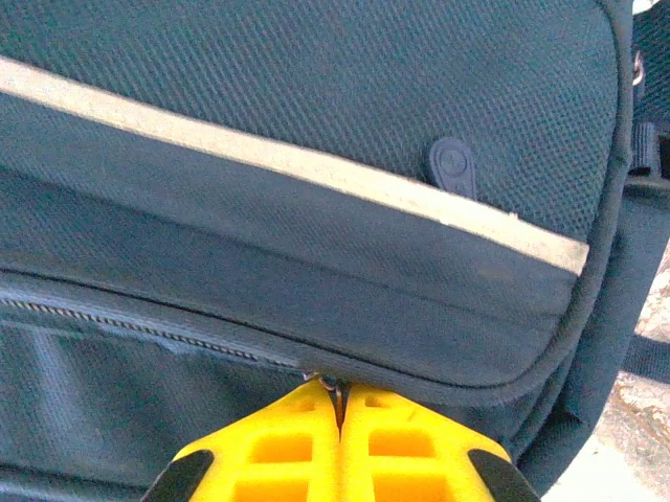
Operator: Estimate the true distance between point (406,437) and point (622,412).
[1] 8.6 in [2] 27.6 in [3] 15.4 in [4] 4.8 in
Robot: [1] 8.6 in
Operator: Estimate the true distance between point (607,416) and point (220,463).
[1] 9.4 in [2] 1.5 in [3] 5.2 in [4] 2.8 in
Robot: [1] 9.4 in
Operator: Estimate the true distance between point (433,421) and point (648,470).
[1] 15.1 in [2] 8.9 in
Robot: [2] 8.9 in
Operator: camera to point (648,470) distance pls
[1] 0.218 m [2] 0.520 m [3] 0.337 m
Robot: [1] 0.218 m
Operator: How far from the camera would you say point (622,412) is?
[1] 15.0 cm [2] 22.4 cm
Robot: [2] 22.4 cm
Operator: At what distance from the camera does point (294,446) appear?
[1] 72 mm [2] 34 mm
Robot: [1] 72 mm
